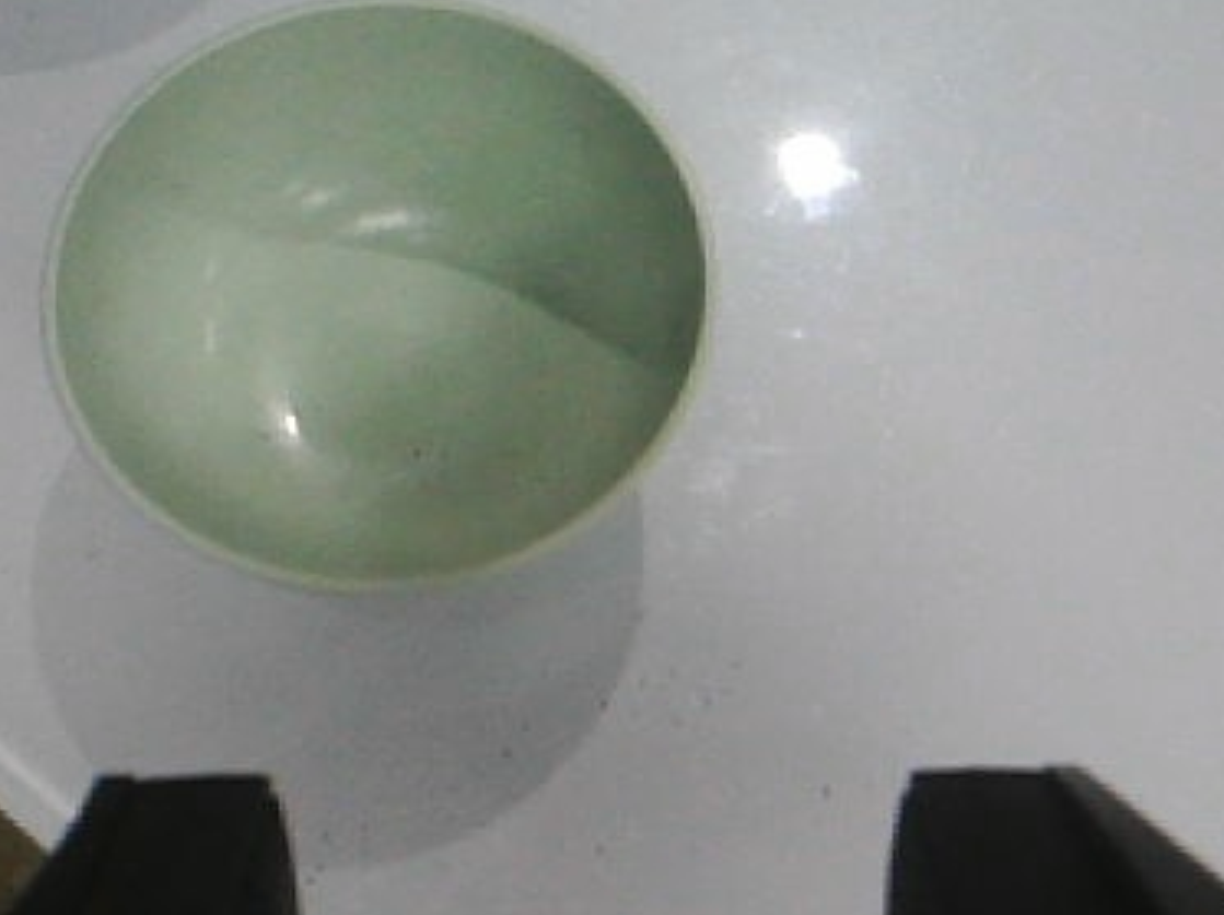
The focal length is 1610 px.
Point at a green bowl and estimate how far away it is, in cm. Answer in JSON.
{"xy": [379, 280], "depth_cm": 37.2}
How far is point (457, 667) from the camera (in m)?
0.354
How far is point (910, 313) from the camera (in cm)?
38.8
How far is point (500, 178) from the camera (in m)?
0.365
